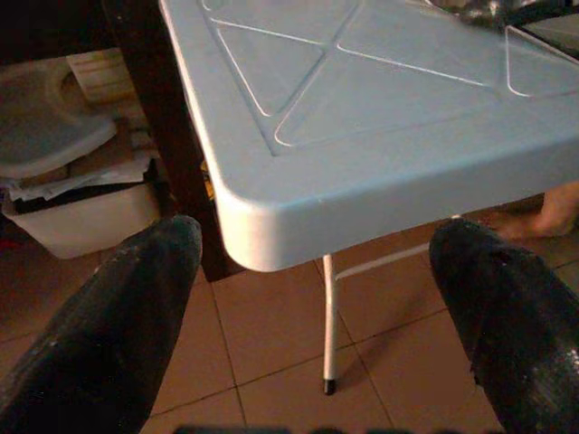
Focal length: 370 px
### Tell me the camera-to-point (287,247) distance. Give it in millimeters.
Somewhere near 195 mm.

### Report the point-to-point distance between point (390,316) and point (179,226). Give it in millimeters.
Around 849 mm.

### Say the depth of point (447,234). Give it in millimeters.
The depth is 94 mm.

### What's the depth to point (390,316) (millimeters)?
Approximately 866 mm.

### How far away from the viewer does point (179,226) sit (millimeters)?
About 90 mm from the camera.

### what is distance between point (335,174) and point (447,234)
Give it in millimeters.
The distance is about 93 mm.

